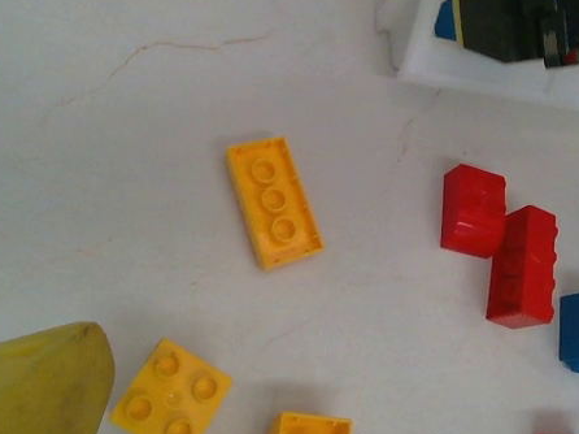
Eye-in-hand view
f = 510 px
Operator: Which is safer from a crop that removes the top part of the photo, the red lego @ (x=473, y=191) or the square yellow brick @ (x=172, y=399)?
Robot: The square yellow brick
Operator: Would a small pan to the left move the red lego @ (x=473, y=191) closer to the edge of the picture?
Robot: Yes
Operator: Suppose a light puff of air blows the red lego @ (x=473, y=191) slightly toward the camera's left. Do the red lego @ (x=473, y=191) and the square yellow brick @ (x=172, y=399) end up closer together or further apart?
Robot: Closer together
